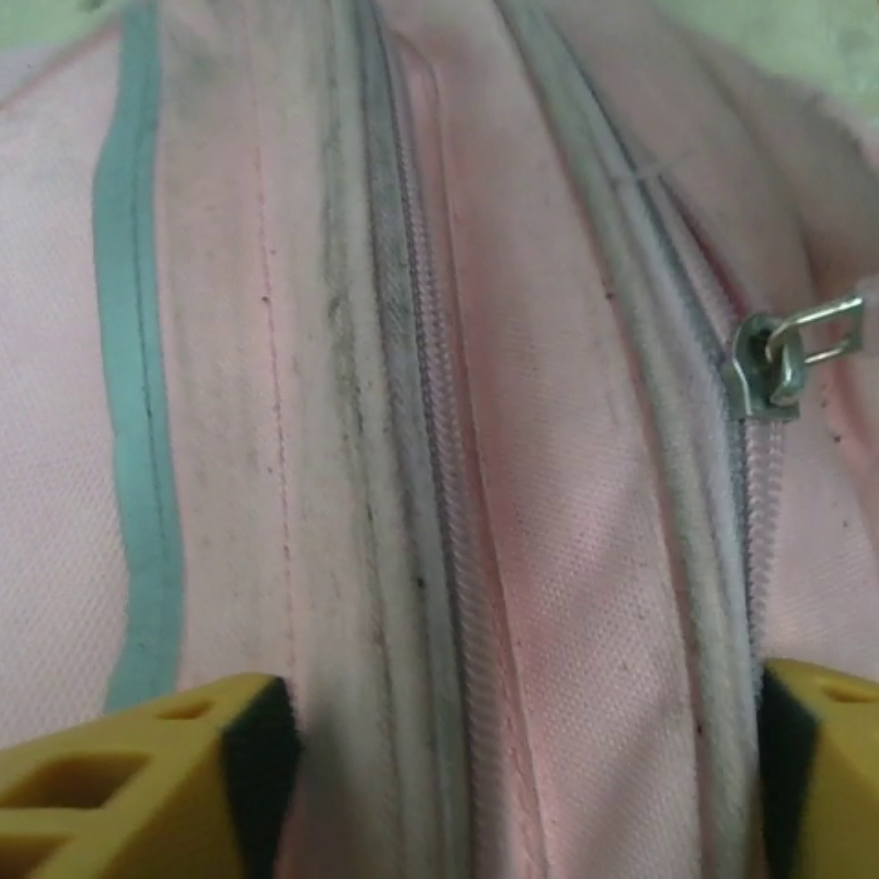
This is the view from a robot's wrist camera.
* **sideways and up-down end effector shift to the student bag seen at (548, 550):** Right 5 mm; up 19 mm
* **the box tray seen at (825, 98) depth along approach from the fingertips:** Not found
